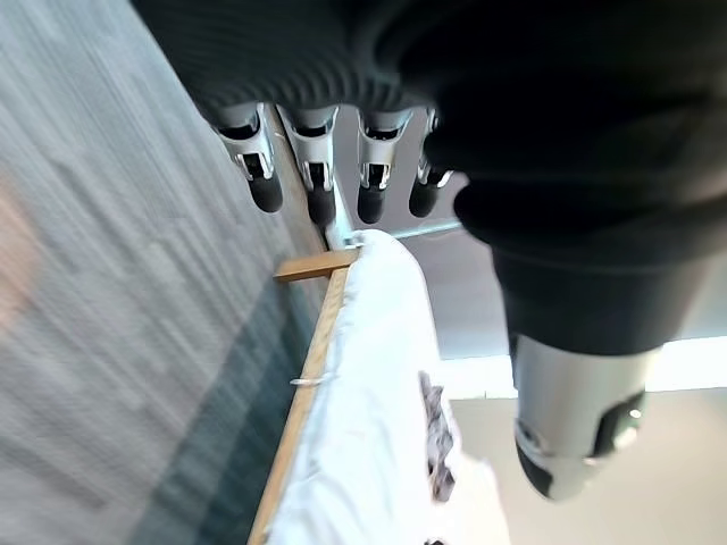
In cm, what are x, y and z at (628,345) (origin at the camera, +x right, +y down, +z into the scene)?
(5.1, 1.1, 7.1)

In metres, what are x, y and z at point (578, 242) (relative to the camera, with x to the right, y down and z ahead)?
(0.035, -0.008, 0.060)

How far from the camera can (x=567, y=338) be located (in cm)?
7.6

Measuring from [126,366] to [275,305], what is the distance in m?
0.552

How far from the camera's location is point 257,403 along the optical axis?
43.04 inches

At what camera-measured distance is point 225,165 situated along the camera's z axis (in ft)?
3.226

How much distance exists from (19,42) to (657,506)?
6.918ft

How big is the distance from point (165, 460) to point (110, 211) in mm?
518

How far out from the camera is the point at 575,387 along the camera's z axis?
0.274 feet

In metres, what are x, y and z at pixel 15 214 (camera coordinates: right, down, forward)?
(-0.521, -0.116, 0.517)

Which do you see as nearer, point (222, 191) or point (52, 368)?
point (52, 368)

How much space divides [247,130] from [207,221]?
34.88 inches

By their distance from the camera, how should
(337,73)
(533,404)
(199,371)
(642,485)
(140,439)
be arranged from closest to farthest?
(337,73) → (533,404) → (140,439) → (199,371) → (642,485)

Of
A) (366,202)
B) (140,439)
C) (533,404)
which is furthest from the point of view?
(140,439)

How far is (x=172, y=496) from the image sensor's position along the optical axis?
77.2cm

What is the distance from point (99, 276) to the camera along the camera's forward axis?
636 mm

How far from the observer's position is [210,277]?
0.914m

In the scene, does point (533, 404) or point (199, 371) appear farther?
point (199, 371)

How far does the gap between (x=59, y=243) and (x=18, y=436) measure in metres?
0.296

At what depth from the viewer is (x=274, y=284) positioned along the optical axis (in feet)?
3.973

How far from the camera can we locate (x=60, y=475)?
1.841 feet

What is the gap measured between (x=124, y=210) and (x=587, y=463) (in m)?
0.824

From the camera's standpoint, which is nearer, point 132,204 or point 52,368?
point 52,368
